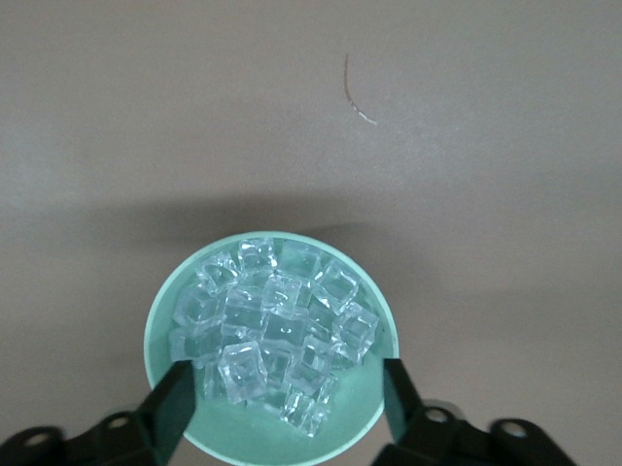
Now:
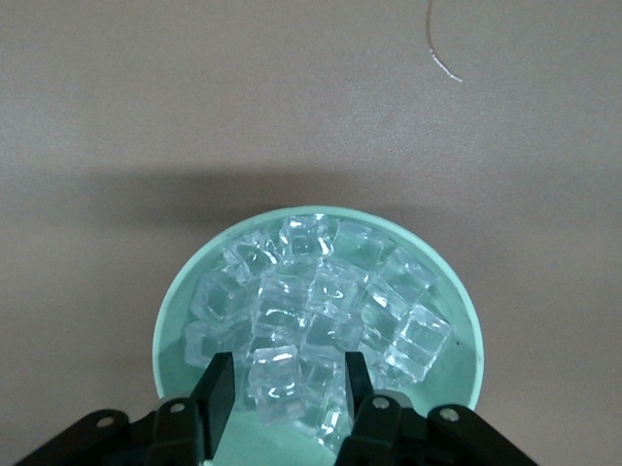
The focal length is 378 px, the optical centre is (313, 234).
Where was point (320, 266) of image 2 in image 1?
[270, 277]
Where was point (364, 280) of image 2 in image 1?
[308, 285]
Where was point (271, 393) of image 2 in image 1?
[239, 380]
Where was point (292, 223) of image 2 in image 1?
[243, 246]
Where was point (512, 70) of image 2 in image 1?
[415, 112]
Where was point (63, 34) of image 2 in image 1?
[63, 110]
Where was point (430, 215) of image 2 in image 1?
[363, 230]
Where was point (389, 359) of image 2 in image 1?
[334, 348]
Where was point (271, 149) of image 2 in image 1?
[232, 186]
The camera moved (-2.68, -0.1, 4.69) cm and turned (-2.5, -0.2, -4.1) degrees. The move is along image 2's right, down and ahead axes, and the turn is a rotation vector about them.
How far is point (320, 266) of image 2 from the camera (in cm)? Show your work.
In image 1: (270, 277)
Lens distortion: small
Corrected for the turn = (270, 277) rotated by (2.5, 0.2, 4.1) degrees = (269, 257)
Parallax in x = 269 - 320 = -51 px
Pixels from centre = 269 - 313 = -44 px
Depth = (focal length * move right - pixels from centre * move ahead) / parallax = (378 * (-2.68) - (-44) * 4.69) / (-51) = (-1013.04 - (-206.36)) / (-51) = -806.68 / (-51) = 15.8 cm
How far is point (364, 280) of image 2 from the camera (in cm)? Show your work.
In image 1: (308, 285)
Lens distortion: small
Corrected for the turn = (308, 285) rotated by (2.5, 0.2, 4.1) degrees = (306, 268)
Parallax in x = 306 - 364 = -58 px
Pixels from centre = 306 - 313 = -7 px
Depth = (focal length * move right - pixels from centre * move ahead) / parallax = (378 * (-2.68) - (-7) * 4.69) / (-58) = (-1013.04 - (-32.83)) / (-58) = -980.21 / (-58) = 16.9 cm
